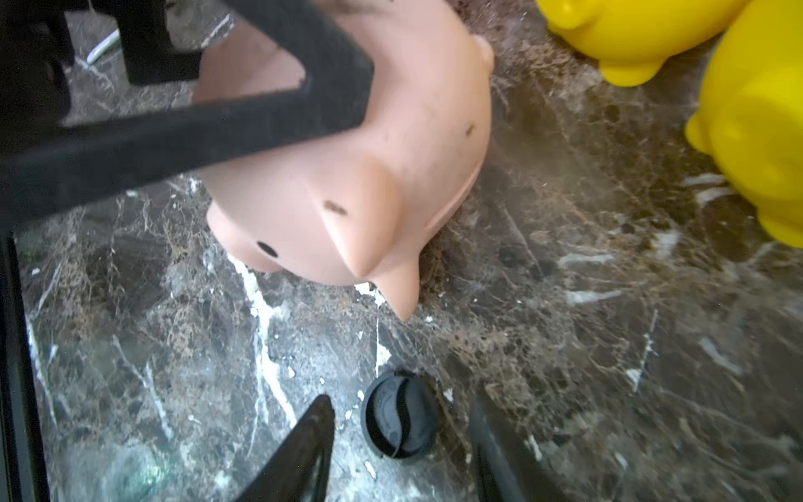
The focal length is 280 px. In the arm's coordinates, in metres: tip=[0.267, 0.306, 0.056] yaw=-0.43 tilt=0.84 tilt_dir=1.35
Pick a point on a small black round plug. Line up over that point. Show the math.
Small black round plug: pixel (399, 422)
Spot straight below the gripper: (420, 396)
Gap right in the image ≈ -0.011 m
Gap up in the image ≈ -0.010 m
Image right, in the arm's axes = (cos(yaw), sin(yaw)) = (cos(-0.43), sin(-0.43)) = (0.909, -0.417)
Image up, in the arm's axes = (-sin(yaw), cos(yaw)) = (0.417, 0.909)
Move = gap right × image right + gap up × image up = -0.011 × (0.909, -0.417) + (-0.010) × (0.417, 0.909) = (-0.014, -0.005) m
Target = tip + move = (0.267, 0.306) + (-0.014, -0.005) = (0.253, 0.301) m
Length of the move = √((-0.014)² + (-0.005)²) = 0.015 m
Lined up before the move (within 0.02 m)? 0.015 < 0.02, so yes
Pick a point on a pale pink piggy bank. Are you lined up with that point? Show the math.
Pale pink piggy bank: pixel (347, 174)
Spot straight below the gripper: (420, 396)
Gap right in the image ≈ -0.005 m
Gap up in the image ≈ 0.057 m
Image right, in the arm's axes = (cos(yaw), sin(yaw)) = (cos(-0.43), sin(-0.43)) = (0.909, -0.417)
Image up, in the arm's axes = (-sin(yaw), cos(yaw)) = (0.417, 0.909)
Move = gap right × image right + gap up × image up = -0.005 × (0.909, -0.417) + 0.057 × (0.417, 0.909) = (0.019, 0.054) m
Target = tip + move = (0.267, 0.306) + (0.019, 0.054) = (0.286, 0.360) m
Length of the move = √(0.019² + 0.054²) = 0.057 m
Lined up (within 0.02 m)? 0.057 ≥ 0.02, so no
